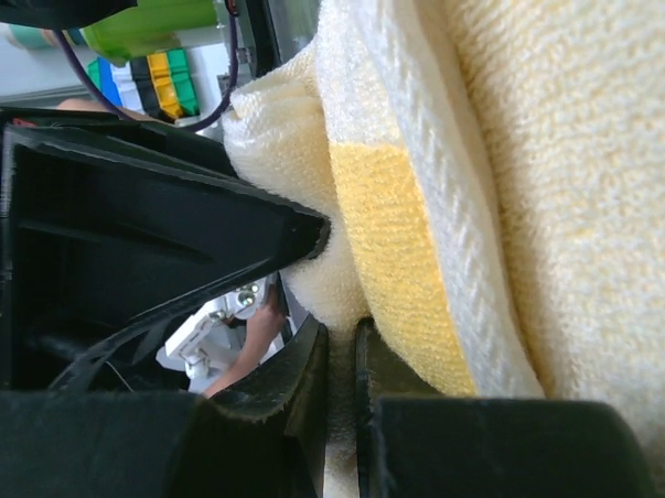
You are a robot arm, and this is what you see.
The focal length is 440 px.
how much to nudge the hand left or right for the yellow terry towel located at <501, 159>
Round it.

I'd say 3 centimetres to the right.

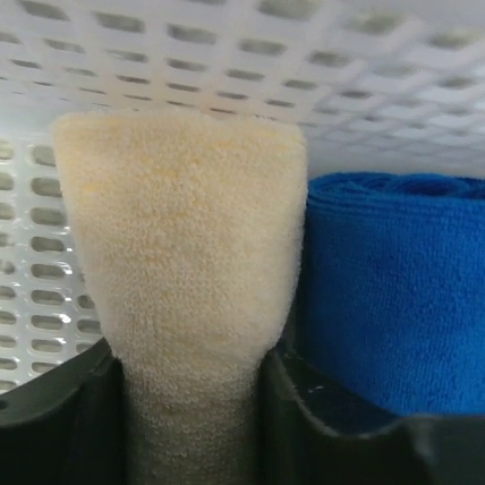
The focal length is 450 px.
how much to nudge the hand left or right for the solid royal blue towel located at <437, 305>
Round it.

I'd say 5 centimetres to the right.

